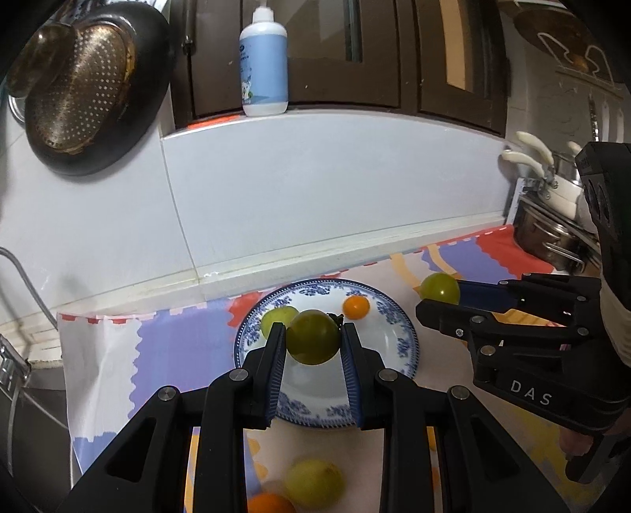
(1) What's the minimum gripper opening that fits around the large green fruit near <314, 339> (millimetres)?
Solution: 26
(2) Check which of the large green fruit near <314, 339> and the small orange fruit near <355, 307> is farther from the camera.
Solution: small orange fruit
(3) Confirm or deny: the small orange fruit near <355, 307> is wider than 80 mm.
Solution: No
